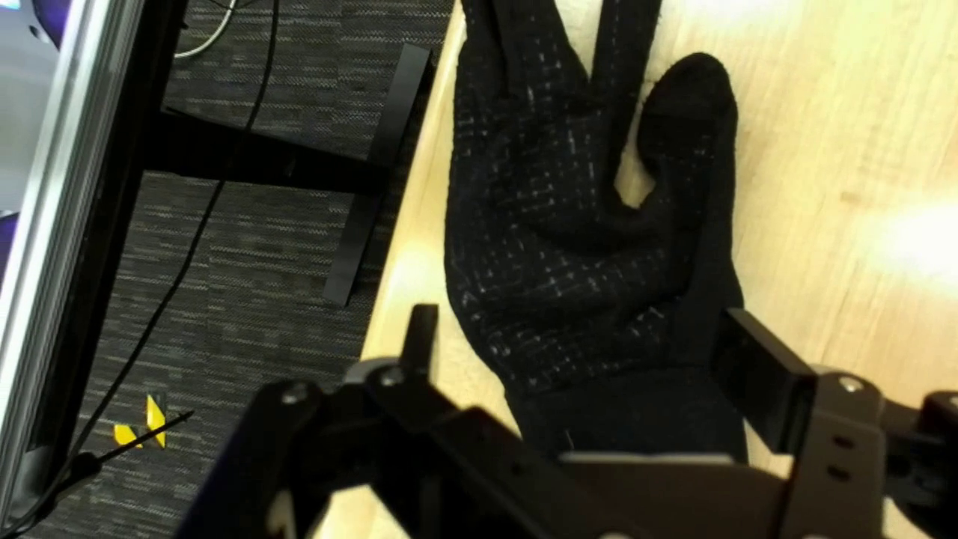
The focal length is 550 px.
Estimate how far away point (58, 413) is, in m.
0.40
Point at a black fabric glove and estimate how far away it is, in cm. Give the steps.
Position in the image: (593, 283)
Edge pixels: (446, 233), (730, 227)
Apparent size = sqrt((730 - 446)^2 + (233 - 227)^2) = 284 px
True size: about 9.7 cm
Depth = focal length * true size / apparent size = 550 * 9.7 / 284 = 18.8 cm
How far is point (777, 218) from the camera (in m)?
0.20
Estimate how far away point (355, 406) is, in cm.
11.2
